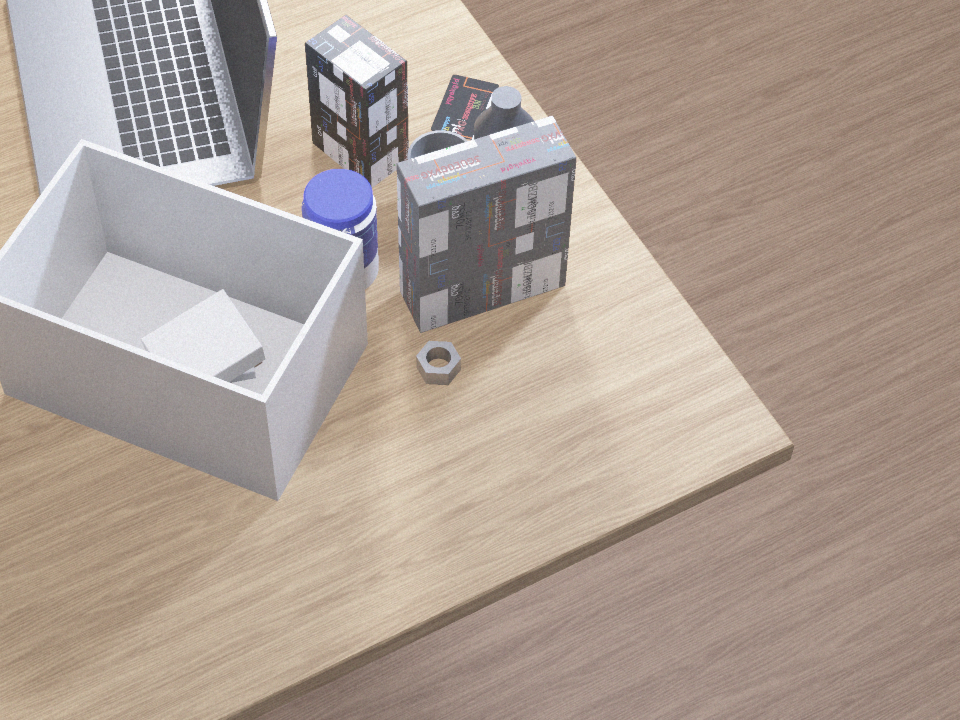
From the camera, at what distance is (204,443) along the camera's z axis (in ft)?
6.094

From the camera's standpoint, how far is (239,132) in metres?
2.134

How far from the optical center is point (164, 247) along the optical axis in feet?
6.555

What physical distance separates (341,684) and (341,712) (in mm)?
43

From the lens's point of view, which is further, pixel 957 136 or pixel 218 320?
pixel 957 136

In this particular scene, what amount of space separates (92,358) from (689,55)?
189.5 centimetres

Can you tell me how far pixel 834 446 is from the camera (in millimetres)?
3029

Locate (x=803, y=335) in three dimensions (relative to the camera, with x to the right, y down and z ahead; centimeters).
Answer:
(51.2, -3.9, 314.7)

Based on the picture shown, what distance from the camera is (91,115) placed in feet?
7.035

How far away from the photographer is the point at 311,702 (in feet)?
9.099

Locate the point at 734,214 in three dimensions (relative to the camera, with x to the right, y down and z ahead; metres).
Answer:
(0.421, -0.241, 3.284)

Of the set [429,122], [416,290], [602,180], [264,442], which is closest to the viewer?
[264,442]

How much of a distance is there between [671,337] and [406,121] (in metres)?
0.360

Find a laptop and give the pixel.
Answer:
(148,82)

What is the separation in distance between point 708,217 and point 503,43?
0.512 m

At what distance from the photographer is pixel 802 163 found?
335.0cm

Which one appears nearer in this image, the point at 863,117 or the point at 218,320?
the point at 218,320

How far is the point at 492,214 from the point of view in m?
1.891
